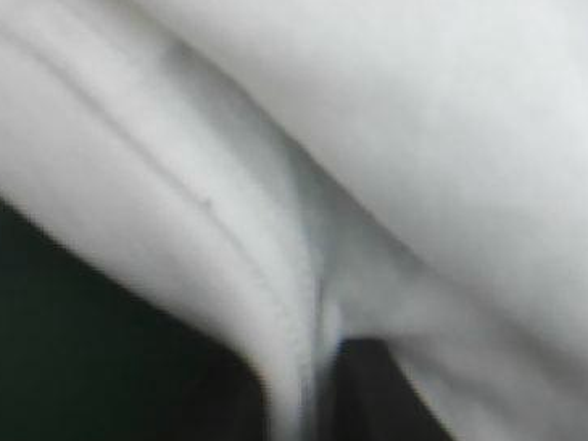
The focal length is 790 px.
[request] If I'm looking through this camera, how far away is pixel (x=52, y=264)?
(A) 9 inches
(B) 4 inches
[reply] B
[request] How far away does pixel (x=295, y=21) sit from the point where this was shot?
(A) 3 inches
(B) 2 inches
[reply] A
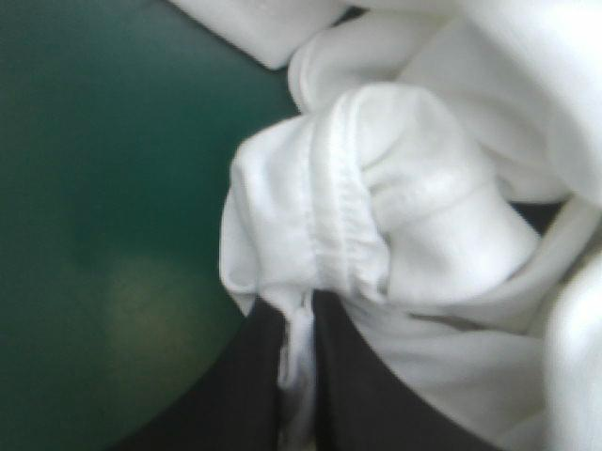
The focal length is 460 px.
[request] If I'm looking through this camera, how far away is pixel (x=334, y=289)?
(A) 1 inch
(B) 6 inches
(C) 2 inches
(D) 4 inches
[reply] D
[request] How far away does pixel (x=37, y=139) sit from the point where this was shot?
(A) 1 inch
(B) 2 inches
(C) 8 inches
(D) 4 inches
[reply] D
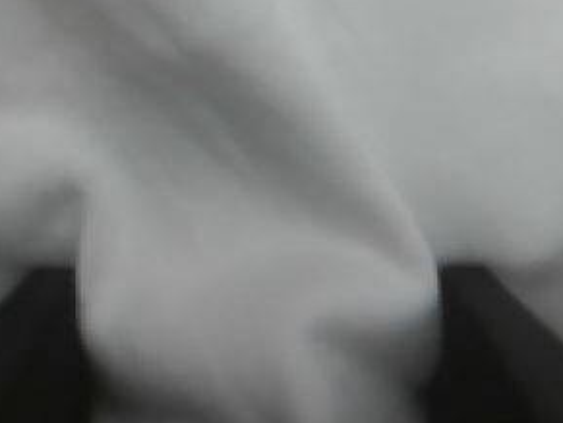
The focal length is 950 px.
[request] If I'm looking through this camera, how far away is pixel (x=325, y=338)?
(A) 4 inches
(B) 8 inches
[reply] A
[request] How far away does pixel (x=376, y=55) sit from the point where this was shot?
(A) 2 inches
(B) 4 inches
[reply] B
